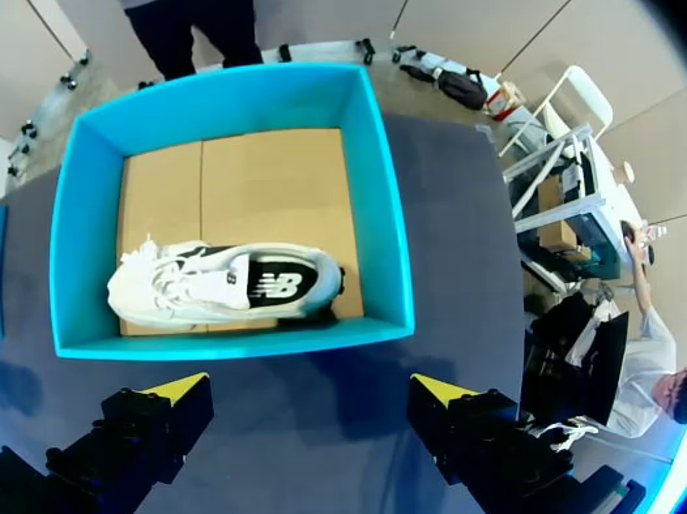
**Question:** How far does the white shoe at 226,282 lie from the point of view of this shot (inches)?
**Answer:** The range from the camera to the white shoe at 226,282 is 9.9 in.

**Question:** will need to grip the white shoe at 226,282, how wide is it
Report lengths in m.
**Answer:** A gripper closing on the white shoe at 226,282 needs an opening of about 0.076 m.

